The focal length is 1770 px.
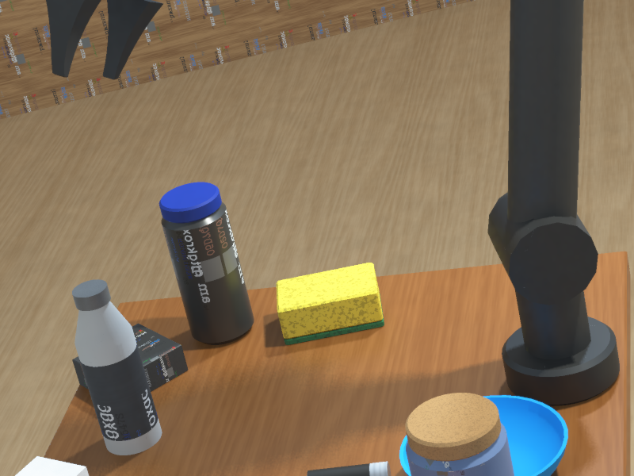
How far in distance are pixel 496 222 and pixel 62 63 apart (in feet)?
1.261

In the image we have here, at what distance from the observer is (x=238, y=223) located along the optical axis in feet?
11.853

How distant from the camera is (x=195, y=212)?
1.594m

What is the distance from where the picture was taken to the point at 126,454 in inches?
59.87

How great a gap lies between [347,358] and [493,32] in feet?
9.098

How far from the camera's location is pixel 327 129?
394.8cm

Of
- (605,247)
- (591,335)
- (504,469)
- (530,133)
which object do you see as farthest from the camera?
(605,247)

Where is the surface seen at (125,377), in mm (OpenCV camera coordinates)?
(-161, 117, 1490)

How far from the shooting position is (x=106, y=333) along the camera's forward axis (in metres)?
1.473

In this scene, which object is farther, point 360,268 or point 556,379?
point 360,268

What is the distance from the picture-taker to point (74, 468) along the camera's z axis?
1419 mm

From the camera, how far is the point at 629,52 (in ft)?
13.087

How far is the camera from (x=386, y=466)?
139.6cm

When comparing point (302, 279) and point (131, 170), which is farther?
point (131, 170)

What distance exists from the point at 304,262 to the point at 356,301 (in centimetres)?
178.5

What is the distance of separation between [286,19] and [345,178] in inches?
33.88

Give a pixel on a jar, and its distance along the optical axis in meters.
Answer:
(206, 263), 1.614 meters

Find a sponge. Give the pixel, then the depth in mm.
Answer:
[329,304], 1614 mm

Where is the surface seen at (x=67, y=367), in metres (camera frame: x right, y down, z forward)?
(-0.453, 0.236, 3.220)
